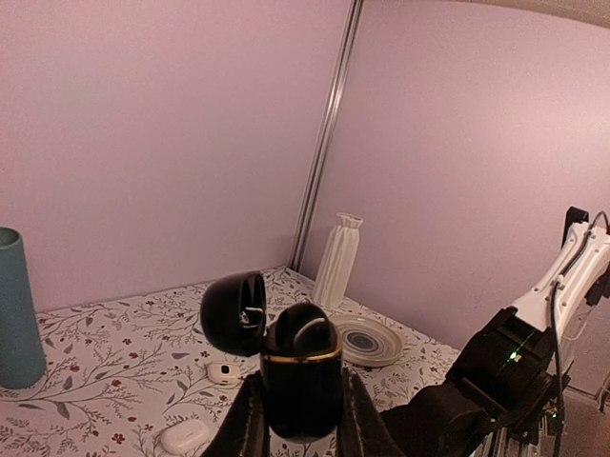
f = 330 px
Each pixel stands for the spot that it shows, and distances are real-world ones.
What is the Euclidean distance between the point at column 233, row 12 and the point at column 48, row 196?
0.528 metres
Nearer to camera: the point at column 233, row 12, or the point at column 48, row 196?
the point at column 48, row 196
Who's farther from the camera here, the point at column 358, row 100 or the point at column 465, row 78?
the point at column 358, row 100
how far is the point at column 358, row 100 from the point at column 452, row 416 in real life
0.903 metres
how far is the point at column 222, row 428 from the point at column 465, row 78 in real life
0.903 metres
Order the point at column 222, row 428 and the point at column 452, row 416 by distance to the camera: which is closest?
the point at column 222, row 428
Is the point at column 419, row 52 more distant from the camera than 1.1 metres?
no
